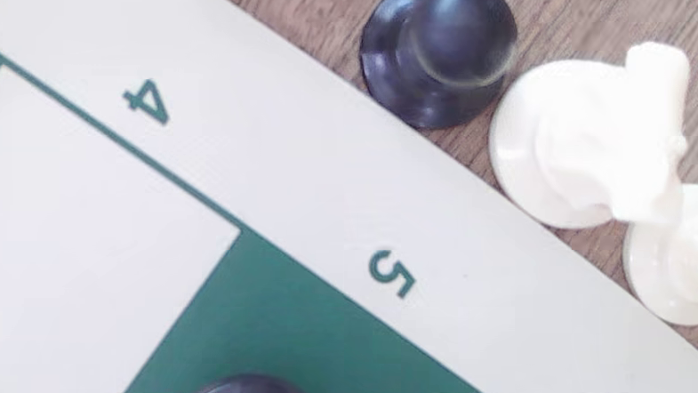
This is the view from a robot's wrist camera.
camera-to-surface at (314, 142) distance:
14 centimeters
the surface at (625, 174) camera range:
11 centimeters
depth order the surface at (662, 124) vs the surface at (301, 38) - farther:
the surface at (301, 38)
the surface at (667, 155)-the surface at (549, 178) closer to camera:
the surface at (667, 155)
the surface at (597, 108) camera range:
12 centimeters
distance the surface at (549, 178) to the surface at (314, 142):
3 centimeters
